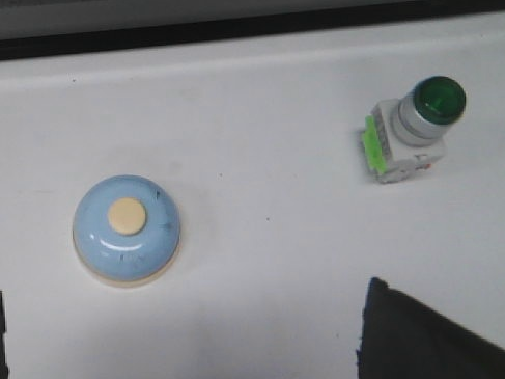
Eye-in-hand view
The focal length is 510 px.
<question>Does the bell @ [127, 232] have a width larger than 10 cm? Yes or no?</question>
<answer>No</answer>
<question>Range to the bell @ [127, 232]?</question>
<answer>26.5 cm</answer>
